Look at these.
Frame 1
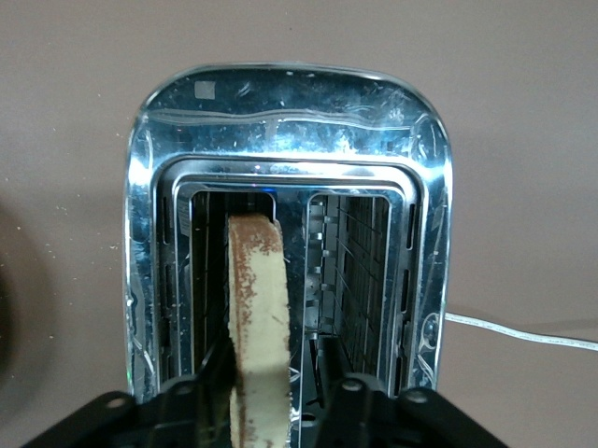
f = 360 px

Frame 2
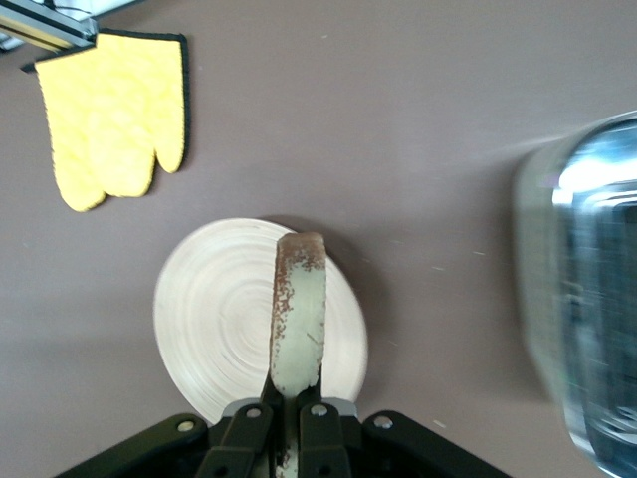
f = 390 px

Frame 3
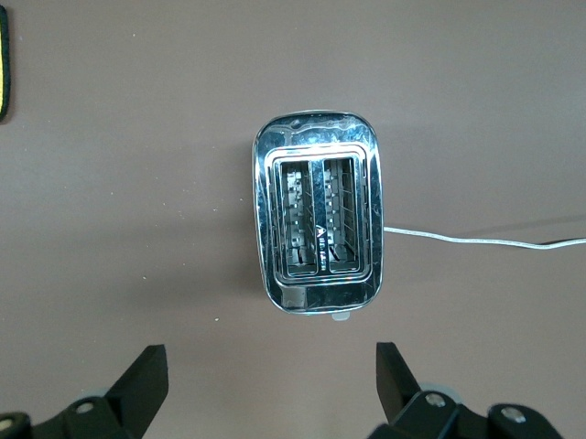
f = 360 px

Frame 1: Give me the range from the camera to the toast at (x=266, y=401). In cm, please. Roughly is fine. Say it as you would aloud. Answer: Thirteen centimetres.
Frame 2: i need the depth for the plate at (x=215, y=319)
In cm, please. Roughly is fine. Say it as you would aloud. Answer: Fifty-four centimetres.
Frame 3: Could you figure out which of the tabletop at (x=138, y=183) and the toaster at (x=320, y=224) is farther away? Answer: The tabletop.
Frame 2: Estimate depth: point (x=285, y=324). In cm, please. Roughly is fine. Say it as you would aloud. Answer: Thirteen centimetres.
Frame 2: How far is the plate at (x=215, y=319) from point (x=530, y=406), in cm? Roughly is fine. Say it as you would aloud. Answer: Forty-one centimetres.
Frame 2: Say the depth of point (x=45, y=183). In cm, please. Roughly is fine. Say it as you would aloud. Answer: Sixty-four centimetres.
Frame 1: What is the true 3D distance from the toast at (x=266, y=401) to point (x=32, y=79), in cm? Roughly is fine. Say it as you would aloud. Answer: Thirty-five centimetres.
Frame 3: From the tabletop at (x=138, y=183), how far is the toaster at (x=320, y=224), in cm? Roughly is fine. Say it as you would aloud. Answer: Thirty-four centimetres.
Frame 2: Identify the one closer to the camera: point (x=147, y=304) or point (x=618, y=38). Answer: Point (x=618, y=38).
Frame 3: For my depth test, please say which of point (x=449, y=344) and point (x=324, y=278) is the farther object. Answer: Point (x=449, y=344).
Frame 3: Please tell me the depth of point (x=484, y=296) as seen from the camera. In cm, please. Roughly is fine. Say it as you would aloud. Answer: Sixty-three centimetres.
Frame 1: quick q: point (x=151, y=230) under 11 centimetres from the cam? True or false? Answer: False.
